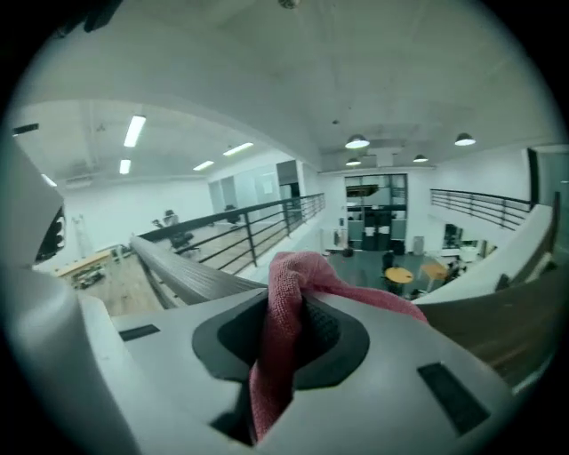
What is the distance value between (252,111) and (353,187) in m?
7.796

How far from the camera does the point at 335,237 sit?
8645 mm

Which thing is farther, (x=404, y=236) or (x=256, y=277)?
(x=404, y=236)

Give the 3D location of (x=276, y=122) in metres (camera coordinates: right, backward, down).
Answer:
(-0.140, -2.525, -2.255)

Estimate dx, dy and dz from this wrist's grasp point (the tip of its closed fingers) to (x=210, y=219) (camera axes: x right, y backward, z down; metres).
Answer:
(-0.808, -1.293, -0.115)

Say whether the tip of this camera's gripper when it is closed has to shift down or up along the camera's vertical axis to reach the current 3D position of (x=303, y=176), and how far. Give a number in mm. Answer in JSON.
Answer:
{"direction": "up", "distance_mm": 2005}

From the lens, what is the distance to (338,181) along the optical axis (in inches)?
307.12

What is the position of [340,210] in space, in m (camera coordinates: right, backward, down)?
(3.650, -8.156, -0.973)

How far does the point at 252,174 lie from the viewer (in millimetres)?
6090

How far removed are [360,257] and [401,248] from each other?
2.815m

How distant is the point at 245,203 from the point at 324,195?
4.917m

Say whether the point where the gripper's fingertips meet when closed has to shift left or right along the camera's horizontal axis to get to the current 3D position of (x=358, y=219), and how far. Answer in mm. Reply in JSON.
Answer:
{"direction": "right", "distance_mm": 4909}

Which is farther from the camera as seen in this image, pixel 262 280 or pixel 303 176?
pixel 303 176

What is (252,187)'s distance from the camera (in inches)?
246.54

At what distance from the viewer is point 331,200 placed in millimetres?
8290

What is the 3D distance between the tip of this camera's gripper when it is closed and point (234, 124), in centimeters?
232.8

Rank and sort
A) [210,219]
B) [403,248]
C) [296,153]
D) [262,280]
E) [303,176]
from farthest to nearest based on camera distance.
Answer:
[403,248]
[303,176]
[296,153]
[262,280]
[210,219]

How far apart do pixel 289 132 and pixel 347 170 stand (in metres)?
5.282

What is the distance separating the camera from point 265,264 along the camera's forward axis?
219.9 centimetres

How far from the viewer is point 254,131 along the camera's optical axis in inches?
79.13

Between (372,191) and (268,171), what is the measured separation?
21.044 ft

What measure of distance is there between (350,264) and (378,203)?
418.6 centimetres

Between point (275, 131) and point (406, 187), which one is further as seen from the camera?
point (406, 187)

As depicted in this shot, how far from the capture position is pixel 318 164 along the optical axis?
645.4 centimetres

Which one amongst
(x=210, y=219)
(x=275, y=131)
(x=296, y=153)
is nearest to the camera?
(x=210, y=219)

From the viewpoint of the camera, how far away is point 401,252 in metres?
6.941

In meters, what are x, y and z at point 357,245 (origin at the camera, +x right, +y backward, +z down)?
(5.116, -8.551, 1.393)
